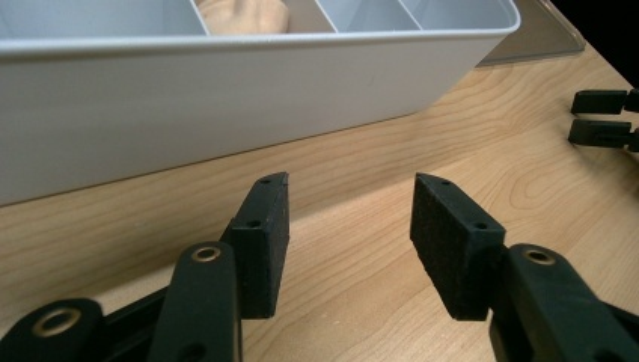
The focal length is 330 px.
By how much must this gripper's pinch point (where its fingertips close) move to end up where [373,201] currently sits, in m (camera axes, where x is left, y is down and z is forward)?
(-0.021, 0.004, 0.073)

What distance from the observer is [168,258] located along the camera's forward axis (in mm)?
133

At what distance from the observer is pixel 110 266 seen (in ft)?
0.407

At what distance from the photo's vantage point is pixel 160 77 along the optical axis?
3.68 inches

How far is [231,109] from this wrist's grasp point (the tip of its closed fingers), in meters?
0.057

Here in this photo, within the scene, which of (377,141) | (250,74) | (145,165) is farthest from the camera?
(377,141)

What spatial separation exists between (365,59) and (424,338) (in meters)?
0.132

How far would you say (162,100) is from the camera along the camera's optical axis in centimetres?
10.2

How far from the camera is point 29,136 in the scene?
0.306ft

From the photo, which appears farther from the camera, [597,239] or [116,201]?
[597,239]

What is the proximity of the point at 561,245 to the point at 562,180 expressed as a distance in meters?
0.070

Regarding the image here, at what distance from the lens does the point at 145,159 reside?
131 millimetres

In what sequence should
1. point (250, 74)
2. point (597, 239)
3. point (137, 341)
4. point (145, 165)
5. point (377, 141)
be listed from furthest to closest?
point (597, 239)
point (377, 141)
point (145, 165)
point (250, 74)
point (137, 341)

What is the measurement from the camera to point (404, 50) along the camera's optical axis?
0.469 ft

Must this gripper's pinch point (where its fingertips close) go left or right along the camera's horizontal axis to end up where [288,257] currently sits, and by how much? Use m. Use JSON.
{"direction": "left", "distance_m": 0.024}

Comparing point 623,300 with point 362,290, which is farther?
point 623,300

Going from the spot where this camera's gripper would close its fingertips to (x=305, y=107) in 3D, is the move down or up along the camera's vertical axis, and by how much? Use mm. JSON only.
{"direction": "up", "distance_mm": 41}

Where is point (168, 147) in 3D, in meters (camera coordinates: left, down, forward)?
(0.060, -0.014, 0.130)

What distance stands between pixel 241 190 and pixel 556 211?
0.778 ft

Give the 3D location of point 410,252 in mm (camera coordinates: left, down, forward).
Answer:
(-50, 39, 179)

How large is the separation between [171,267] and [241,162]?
6.0 centimetres

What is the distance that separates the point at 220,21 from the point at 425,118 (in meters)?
0.159

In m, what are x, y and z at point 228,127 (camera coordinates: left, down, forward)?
(0.038, -0.022, 0.136)

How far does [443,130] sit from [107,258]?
0.725 feet

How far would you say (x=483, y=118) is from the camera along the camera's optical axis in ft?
0.891

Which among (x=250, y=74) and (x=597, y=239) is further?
(x=597, y=239)

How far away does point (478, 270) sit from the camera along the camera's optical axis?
0.238 feet
